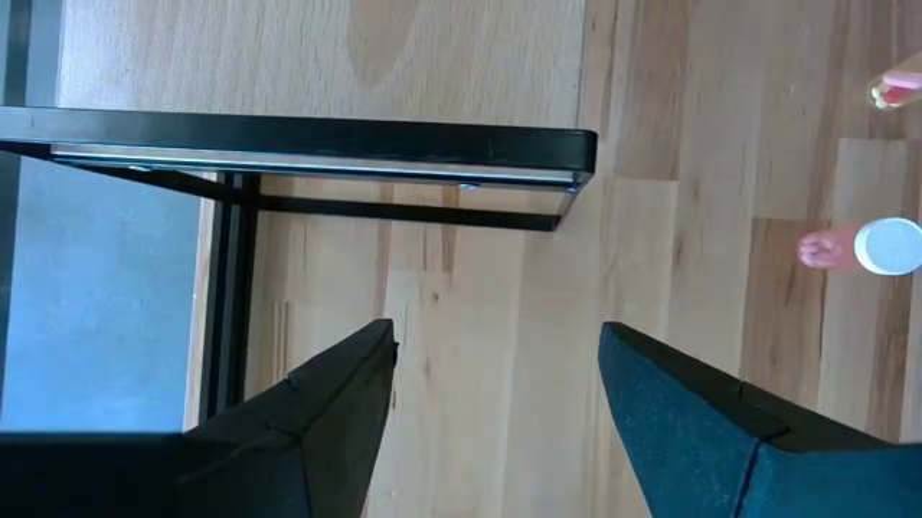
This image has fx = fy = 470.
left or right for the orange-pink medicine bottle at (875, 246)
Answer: right
